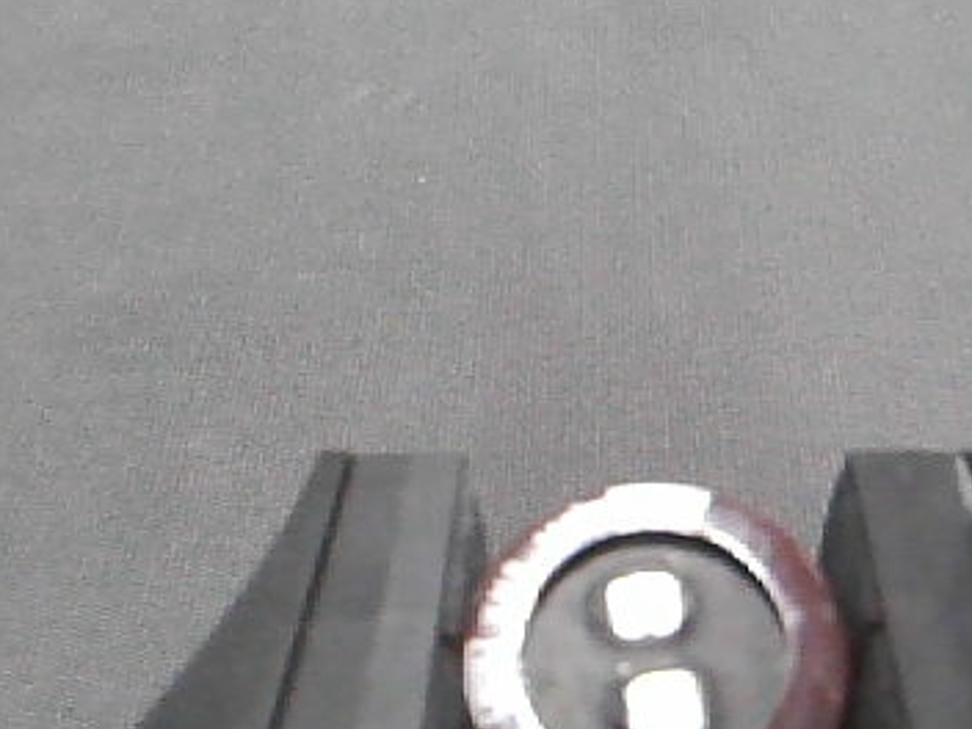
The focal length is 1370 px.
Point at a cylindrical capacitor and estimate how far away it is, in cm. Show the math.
Position in the image: (655, 666)
Edges: (465, 686), (846, 686)
Size in the image = 846 - 465 = 381 px
Actual size ≈ 2.5 cm
Depth = focal length · actual size / size in the image = 1370 · 2.5 / 381 = 9.0 cm
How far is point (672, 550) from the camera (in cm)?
9.8
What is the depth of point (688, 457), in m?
0.43
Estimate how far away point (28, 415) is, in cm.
42.6
